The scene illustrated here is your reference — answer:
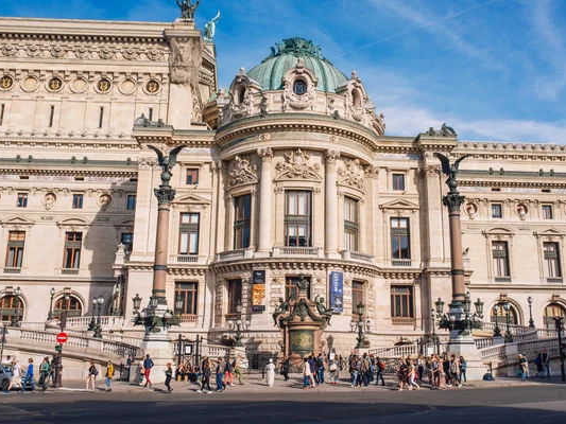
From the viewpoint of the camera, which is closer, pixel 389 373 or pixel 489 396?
pixel 489 396

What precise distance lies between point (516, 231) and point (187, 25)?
1609 inches

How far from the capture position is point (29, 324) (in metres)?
48.5

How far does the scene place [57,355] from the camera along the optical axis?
97.6 feet

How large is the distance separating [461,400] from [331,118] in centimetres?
3009

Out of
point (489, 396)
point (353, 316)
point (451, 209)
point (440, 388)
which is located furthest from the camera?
point (353, 316)

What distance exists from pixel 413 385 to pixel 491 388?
370cm

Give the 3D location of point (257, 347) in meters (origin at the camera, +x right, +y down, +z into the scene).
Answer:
(-1.80, 9.57, 42.99)

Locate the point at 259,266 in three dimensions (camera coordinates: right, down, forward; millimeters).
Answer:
(-1724, 4046, 44986)

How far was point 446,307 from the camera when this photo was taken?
48287mm

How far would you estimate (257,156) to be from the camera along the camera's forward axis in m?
48.3

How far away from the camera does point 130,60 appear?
67072 mm

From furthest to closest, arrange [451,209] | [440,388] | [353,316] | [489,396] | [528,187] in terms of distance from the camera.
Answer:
[528,187] → [353,316] → [451,209] → [440,388] → [489,396]

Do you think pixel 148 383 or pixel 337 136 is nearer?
pixel 148 383

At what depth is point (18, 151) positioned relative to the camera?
64.7 m

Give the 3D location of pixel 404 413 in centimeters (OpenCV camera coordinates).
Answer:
(341, 569, 1702)

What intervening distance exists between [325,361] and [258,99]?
23.2 metres

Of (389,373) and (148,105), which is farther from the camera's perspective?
(148,105)

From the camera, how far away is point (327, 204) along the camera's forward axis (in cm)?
4656

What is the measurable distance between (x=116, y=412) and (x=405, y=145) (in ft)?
129

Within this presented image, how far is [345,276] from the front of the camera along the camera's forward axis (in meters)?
45.7

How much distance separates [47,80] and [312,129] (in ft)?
114

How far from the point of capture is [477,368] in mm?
30898
